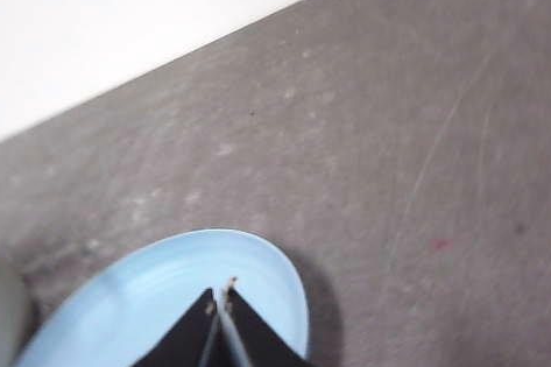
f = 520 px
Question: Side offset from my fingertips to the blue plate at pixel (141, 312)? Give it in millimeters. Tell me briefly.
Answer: Roughly 52 millimetres to the left for the blue plate at pixel (141, 312).

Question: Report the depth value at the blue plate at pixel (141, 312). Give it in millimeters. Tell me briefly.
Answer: The depth is 353 millimetres.

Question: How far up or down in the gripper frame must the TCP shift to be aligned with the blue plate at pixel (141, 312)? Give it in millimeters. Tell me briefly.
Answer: That's 126 millimetres down, gripper frame.

